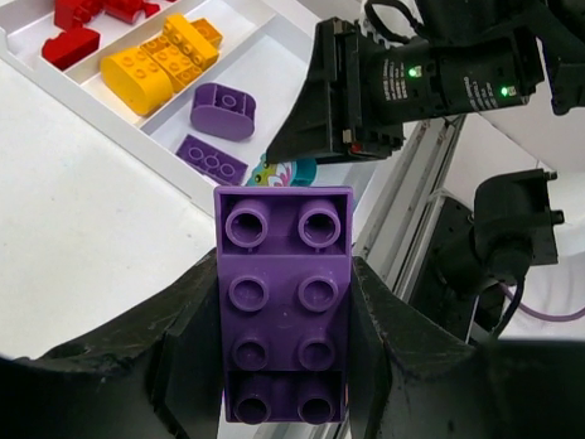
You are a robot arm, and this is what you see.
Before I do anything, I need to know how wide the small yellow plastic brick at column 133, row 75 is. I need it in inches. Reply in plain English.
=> Looks like 2.4 in.
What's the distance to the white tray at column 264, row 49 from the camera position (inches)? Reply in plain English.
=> 23.5 in.
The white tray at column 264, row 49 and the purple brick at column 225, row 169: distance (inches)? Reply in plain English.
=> That's roughly 8.1 in.
